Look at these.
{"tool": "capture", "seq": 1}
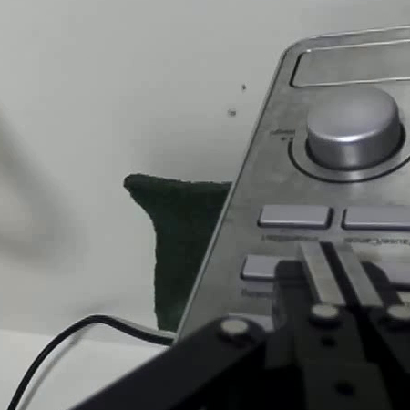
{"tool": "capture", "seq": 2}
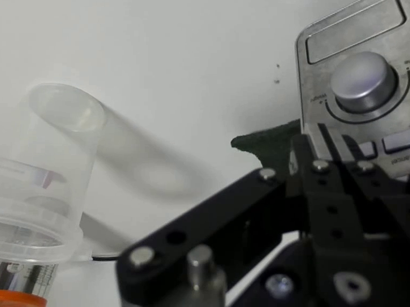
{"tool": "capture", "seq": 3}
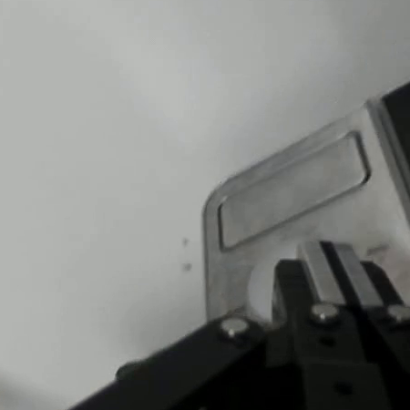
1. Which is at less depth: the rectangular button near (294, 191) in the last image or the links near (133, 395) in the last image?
The links.
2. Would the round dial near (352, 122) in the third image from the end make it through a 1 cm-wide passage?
Nope.
